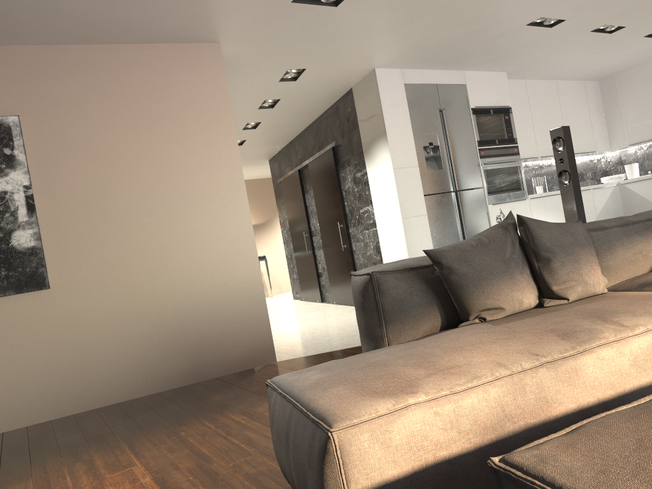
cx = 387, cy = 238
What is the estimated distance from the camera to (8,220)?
3.64 m

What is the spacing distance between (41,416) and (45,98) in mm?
2124

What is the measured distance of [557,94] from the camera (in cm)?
760

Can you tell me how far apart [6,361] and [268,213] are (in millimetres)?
8459

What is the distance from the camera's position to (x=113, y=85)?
13.1 feet

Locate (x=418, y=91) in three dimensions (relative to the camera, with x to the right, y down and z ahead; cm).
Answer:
(33, -156, 594)

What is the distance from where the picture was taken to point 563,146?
3.36 metres

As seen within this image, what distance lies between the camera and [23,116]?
3.74 metres

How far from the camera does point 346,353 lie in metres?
4.19

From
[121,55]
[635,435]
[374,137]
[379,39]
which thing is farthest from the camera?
[374,137]

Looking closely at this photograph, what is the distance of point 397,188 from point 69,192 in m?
2.93

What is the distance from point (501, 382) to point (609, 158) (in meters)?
7.86

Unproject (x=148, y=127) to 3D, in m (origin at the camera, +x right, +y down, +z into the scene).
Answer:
(-1.73, -0.81, 4.06)

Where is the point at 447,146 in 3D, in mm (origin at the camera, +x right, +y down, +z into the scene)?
(661, -1015, 6127)

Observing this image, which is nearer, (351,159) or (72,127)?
(72,127)

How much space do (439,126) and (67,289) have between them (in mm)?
3857

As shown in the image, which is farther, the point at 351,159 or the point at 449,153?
the point at 351,159

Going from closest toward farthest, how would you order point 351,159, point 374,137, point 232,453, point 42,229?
point 232,453 → point 42,229 → point 374,137 → point 351,159

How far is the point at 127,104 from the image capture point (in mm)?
4014

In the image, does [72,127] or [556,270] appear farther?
[72,127]

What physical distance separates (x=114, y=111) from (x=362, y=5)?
1938 mm

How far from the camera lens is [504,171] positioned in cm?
655

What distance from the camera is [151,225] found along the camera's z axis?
158 inches
